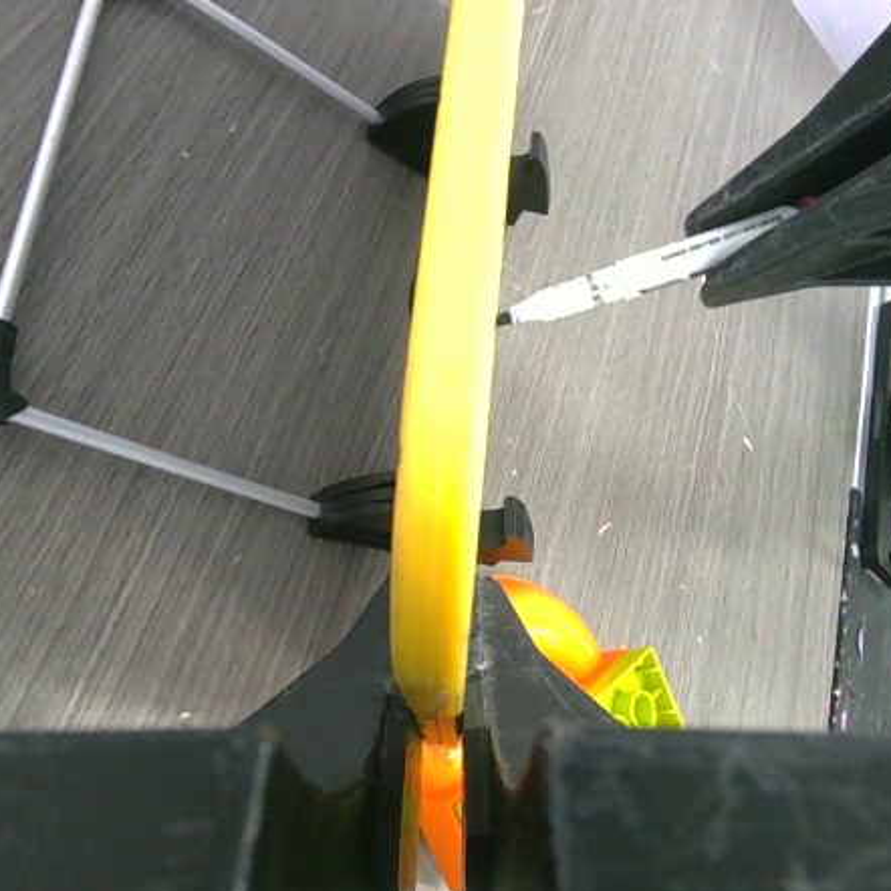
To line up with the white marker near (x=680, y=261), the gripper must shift right.
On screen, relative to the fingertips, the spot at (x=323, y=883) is lower.
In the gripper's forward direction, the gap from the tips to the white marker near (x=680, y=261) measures 10 cm.
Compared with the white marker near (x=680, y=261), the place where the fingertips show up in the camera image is lower.
